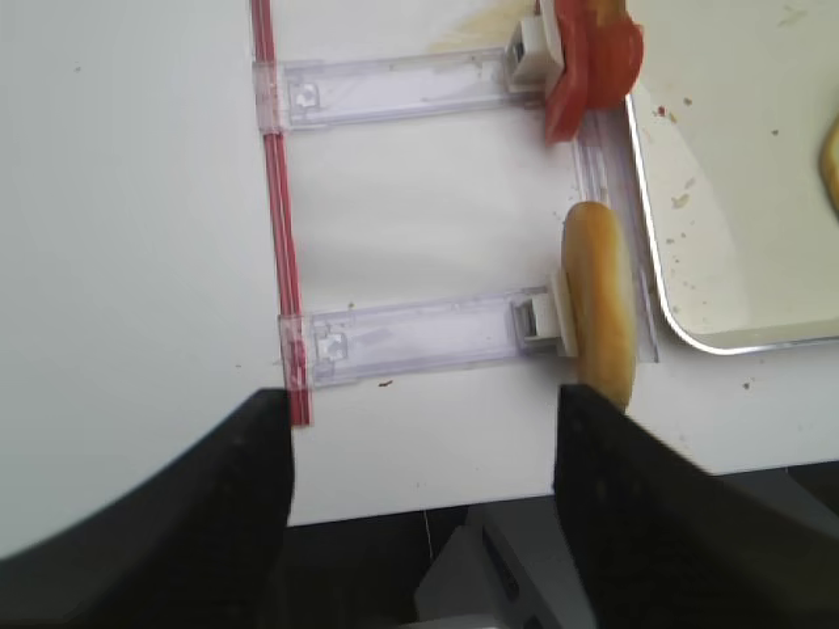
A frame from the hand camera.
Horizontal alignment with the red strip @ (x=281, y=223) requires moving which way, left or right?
left
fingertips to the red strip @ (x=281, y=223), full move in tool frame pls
left: 7.2 centimeters, down: 2.3 centimeters, forward: 22.5 centimeters
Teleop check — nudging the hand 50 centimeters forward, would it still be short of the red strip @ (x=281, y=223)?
no
